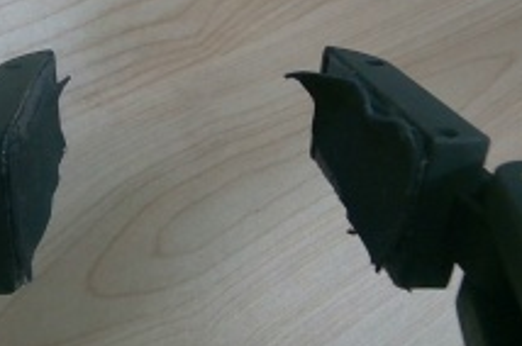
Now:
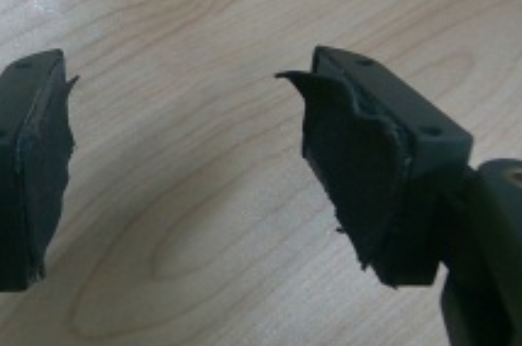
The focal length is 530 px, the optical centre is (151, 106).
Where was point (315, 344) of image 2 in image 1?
[279, 320]
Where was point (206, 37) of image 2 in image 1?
[212, 72]
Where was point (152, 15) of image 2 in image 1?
[171, 51]
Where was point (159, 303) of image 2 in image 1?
[159, 274]
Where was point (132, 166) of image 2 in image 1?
[147, 166]
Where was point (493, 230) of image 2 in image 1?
on the gripper
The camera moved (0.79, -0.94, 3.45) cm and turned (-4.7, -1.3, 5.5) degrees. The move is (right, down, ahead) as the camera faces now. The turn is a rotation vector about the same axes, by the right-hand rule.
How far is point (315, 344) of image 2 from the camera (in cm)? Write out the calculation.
Match in image 1: (279, 320)
Lens distortion: small
With the camera's turn undone = (279, 320) rotated by (4.7, 1.3, -5.5) degrees = (305, 259)
Shift in y = 259 − 344 = -85 px
Pixels from centre = 259 − 106 = 153 px
Depth = (focal length × move down − pixels from centre × move ahead) ÷ shift = (530 × (-0.94) − 153 × 3.45) ÷ (-85) = (-498.2 − 527.85) ÷ (-85) = -1026.05 ÷ (-85) = 12.1 cm
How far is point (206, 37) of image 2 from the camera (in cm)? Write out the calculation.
Match in image 1: (212, 72)
Lens distortion: small
With the camera's turn undone = (212, 72) rotated by (4.7, 1.3, -5.5) degrees = (219, 22)
Shift in y = 22 − 37 = -15 px
Pixels from centre = 22 − 106 = -84 px
Depth = (focal length × move down − pixels from centre × move ahead) ÷ shift = (530 × (-0.94) − (-84) × 3.45) ÷ (-15) = (-498.2 − (-289.8)) ÷ (-15) = -208.4 ÷ (-15) = 13.9 cm
